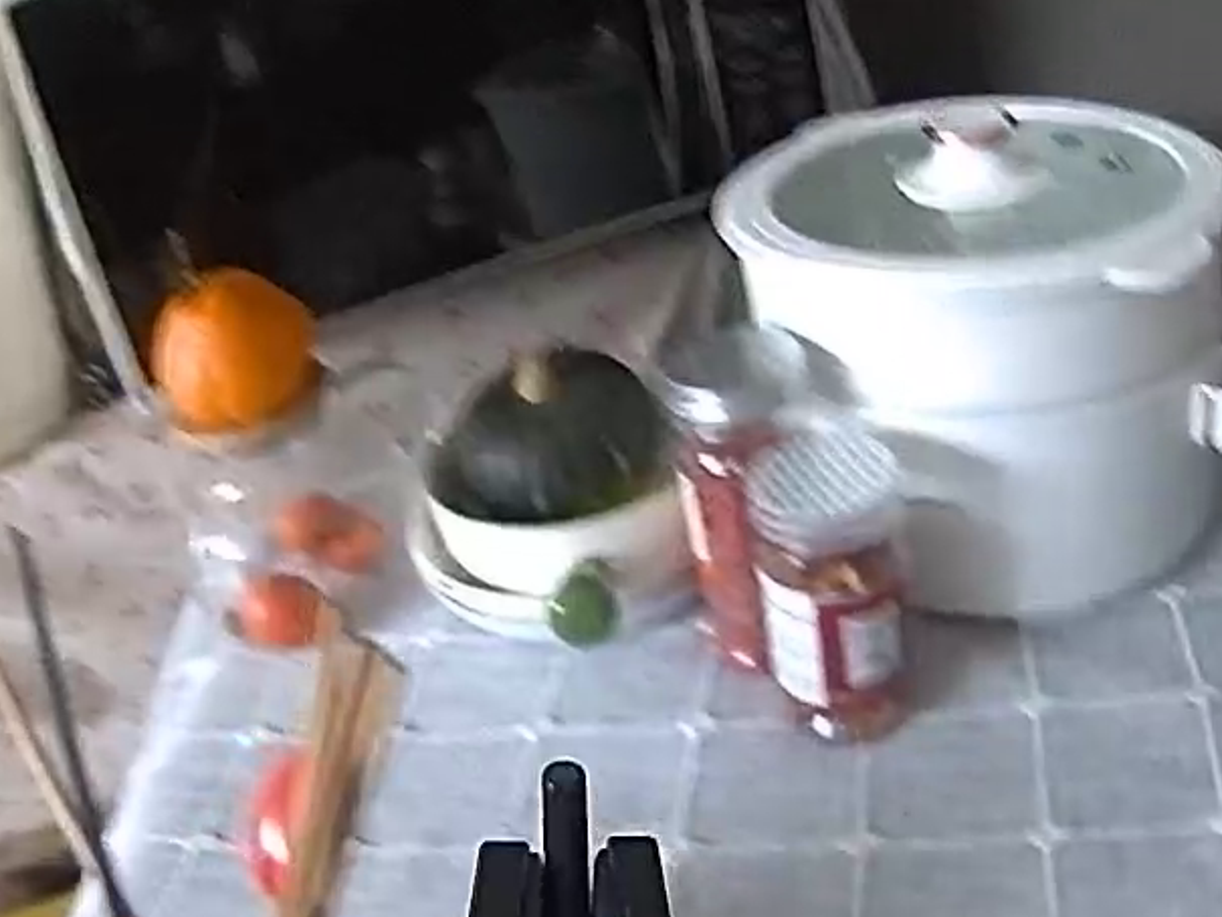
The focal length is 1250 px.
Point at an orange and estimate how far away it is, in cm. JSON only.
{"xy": [231, 348], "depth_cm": 55.9}
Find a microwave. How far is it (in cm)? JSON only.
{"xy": [406, 108], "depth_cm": 64.9}
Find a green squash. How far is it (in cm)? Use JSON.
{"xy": [544, 469], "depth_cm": 57.5}
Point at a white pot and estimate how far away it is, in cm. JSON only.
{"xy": [992, 332], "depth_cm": 44.5}
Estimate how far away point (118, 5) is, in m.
0.57
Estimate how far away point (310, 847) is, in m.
0.29
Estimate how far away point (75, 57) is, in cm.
57.2
